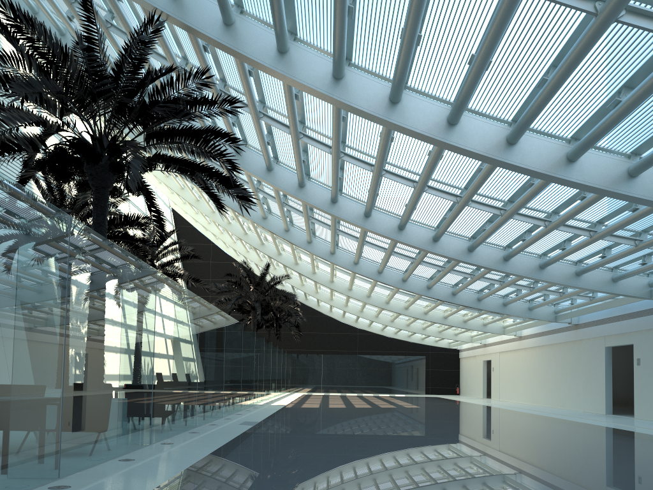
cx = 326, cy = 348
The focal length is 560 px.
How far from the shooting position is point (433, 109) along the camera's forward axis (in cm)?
858

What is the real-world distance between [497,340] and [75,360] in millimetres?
27413

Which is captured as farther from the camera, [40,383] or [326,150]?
[326,150]

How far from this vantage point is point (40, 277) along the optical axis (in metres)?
5.08

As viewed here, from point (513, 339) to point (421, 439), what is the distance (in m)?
19.4

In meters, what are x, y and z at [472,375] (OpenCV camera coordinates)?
(9.41, 1.73, 35.74)

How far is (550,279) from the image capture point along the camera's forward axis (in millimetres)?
14548

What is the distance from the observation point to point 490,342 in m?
31.8

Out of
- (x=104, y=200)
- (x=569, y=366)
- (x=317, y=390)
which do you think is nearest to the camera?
(x=104, y=200)

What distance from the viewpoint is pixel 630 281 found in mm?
14535

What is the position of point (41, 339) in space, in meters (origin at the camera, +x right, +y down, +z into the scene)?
(-2.62, -0.09, 5.12)

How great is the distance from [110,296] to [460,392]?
34.6m

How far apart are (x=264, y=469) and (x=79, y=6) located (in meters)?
11.3

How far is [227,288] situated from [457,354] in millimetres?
18985

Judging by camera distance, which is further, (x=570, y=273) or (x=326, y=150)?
(x=570, y=273)

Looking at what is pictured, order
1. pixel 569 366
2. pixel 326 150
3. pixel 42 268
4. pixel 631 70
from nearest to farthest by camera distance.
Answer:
pixel 42 268, pixel 631 70, pixel 326 150, pixel 569 366

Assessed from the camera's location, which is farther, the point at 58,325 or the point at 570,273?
the point at 570,273

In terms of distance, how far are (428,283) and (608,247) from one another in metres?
8.11

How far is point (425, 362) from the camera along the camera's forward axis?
129 ft

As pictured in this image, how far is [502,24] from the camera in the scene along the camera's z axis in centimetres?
613

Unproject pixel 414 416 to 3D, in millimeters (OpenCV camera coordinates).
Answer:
(2594, 2009, 16330)

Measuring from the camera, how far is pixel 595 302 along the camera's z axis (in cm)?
1756

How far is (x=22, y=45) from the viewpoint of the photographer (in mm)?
8685
